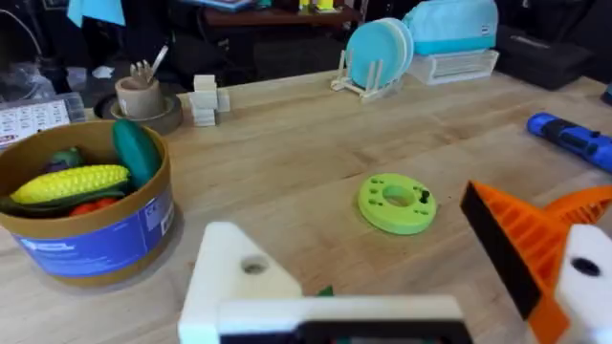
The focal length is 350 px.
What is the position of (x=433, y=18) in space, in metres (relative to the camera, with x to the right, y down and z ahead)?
(0.257, -0.310, 0.687)

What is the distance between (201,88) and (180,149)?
0.325 ft

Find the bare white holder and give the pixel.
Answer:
[229,277]

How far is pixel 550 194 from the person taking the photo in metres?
0.465

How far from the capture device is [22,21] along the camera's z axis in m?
2.446

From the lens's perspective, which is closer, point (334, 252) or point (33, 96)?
point (334, 252)

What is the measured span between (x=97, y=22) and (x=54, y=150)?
10.702 ft

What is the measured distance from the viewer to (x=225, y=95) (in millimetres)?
568

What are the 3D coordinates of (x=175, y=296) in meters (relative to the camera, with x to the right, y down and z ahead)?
(-0.115, 0.109, 0.313)

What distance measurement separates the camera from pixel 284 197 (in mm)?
427

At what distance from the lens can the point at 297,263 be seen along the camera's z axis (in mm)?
351

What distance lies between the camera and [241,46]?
158.4 centimetres

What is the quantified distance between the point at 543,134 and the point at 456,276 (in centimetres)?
36.2

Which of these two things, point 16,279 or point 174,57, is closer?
point 16,279

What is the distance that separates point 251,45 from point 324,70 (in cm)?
153.3

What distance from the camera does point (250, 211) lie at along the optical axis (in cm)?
40.4

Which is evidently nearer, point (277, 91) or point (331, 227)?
point (331, 227)

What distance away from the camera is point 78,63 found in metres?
2.680
